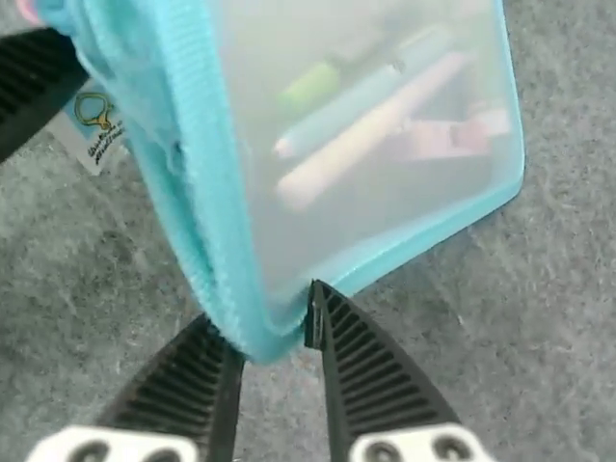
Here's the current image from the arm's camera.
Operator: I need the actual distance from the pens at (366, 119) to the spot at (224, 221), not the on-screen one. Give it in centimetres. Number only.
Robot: 11.3
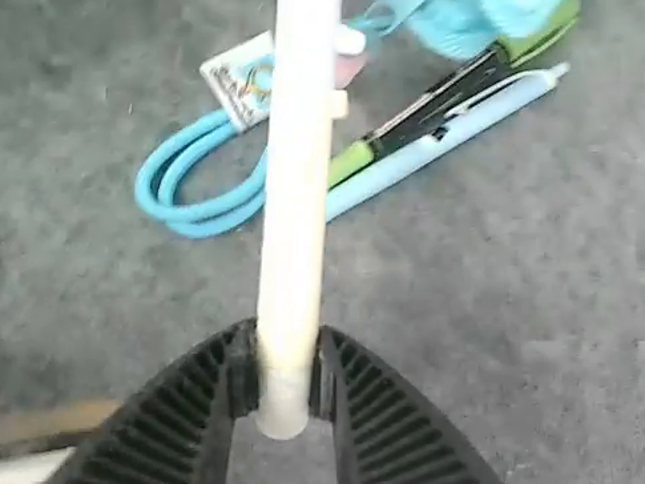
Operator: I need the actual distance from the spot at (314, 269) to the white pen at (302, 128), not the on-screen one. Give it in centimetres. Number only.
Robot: 2.9
